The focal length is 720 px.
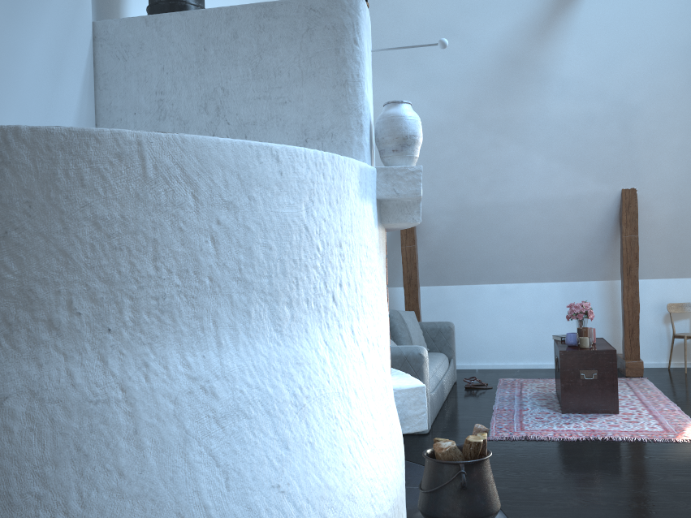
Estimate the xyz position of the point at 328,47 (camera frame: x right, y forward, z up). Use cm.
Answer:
(-7, 295, 86)

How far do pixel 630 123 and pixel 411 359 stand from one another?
3259 mm

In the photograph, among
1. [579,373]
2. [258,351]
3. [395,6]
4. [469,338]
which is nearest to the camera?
[258,351]

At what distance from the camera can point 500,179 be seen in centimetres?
713

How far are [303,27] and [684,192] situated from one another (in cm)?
525

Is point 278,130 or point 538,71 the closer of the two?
point 278,130

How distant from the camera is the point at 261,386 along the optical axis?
2113 millimetres

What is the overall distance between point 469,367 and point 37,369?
666 centimetres

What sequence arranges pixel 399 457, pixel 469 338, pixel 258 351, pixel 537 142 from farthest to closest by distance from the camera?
pixel 469 338 > pixel 537 142 > pixel 399 457 > pixel 258 351

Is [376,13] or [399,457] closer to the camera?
[399,457]

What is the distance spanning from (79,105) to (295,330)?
149cm

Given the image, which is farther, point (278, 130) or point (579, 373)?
point (579, 373)

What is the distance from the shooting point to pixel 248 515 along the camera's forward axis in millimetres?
1836

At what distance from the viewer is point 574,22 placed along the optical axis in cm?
601

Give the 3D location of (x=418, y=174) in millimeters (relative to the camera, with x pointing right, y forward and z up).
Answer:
(298, 2926, 346)

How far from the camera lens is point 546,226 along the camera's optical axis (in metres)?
7.42

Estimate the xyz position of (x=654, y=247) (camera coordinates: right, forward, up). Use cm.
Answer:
(321, 737, 12)

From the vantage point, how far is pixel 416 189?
115 inches

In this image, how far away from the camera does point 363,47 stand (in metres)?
2.96

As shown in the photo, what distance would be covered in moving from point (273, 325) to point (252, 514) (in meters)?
0.60

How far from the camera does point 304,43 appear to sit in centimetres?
296

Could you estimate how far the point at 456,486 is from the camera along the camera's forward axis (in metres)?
3.20

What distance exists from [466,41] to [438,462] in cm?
419
